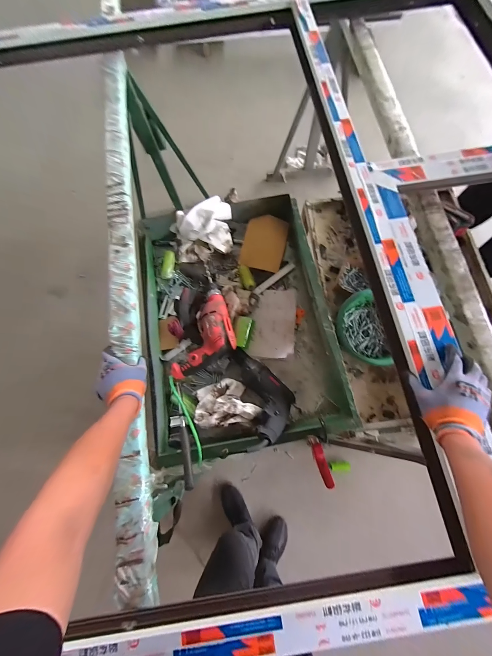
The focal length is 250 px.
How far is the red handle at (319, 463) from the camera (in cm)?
69.6
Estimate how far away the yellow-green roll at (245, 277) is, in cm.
75.3
